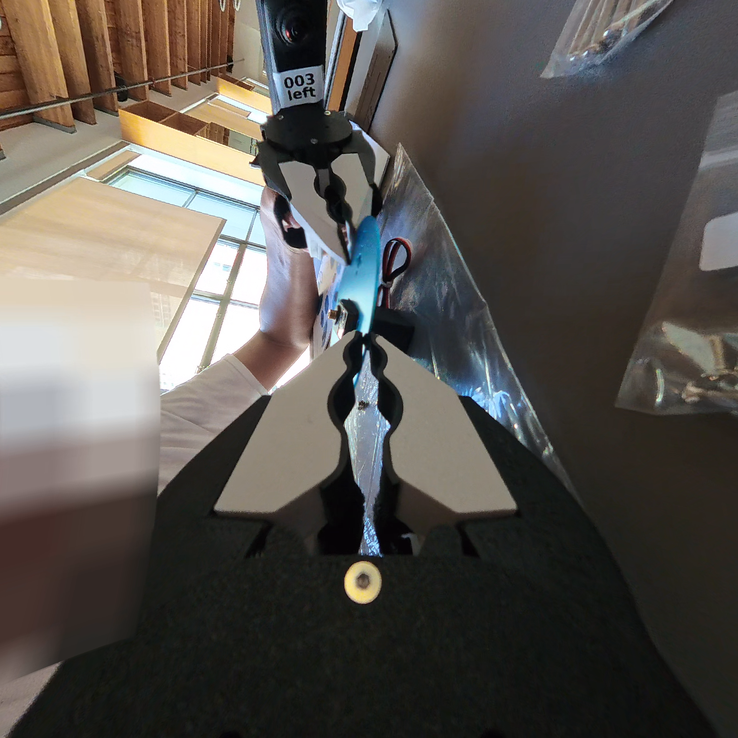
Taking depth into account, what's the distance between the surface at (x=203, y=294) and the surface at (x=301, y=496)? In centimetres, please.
roughly 326.4 cm
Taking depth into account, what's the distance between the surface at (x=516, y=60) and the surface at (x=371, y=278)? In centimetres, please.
roughly 10.7 cm
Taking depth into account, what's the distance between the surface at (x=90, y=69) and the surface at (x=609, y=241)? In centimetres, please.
roughly 630.7 cm
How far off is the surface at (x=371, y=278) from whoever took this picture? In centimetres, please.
The camera is 16.1 cm from the surface at (x=371, y=278).
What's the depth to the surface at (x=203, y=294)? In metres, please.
The camera is 2.864 m from the surface at (x=203, y=294).
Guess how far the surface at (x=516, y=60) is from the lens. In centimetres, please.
Approximately 13.0 cm.
